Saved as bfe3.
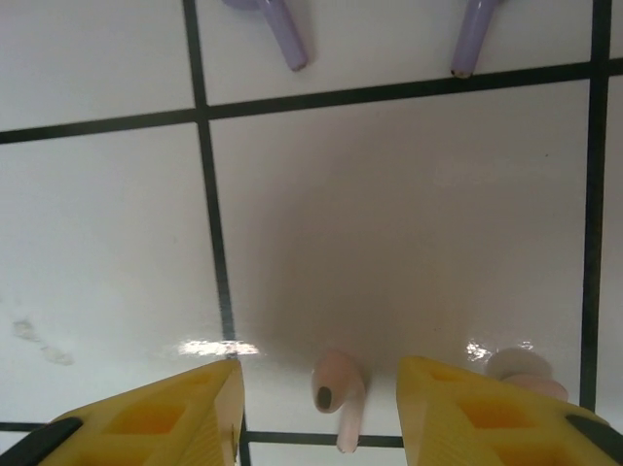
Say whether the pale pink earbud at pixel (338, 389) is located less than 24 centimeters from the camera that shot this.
yes
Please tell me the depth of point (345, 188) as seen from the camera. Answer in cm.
10.3 centimeters
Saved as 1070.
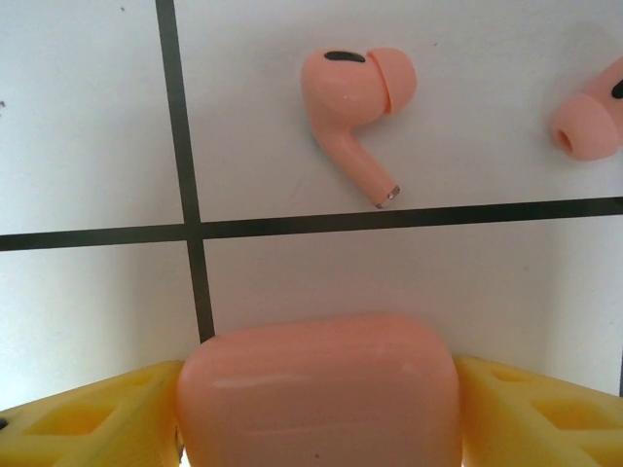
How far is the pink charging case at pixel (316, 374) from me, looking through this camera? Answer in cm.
7.2 centimeters
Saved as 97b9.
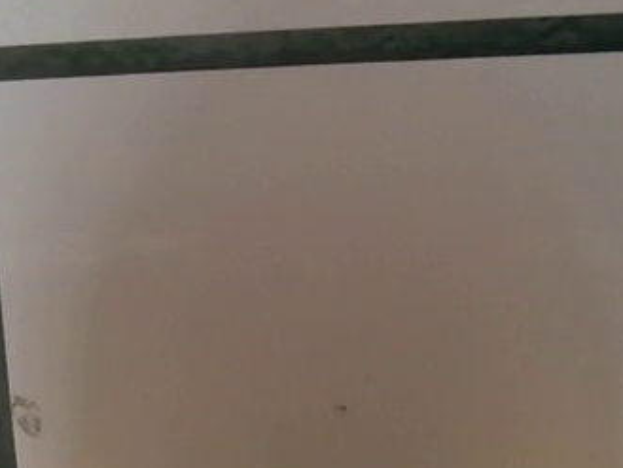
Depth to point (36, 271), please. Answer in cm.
9.1 centimeters
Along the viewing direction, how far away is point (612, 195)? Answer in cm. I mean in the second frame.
8.1 centimeters
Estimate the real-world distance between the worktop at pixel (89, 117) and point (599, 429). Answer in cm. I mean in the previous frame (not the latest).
11.5 centimeters
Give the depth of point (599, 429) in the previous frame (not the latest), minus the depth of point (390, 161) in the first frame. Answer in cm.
-3.9 centimeters
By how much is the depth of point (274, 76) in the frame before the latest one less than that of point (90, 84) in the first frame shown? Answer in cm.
2.8 centimeters
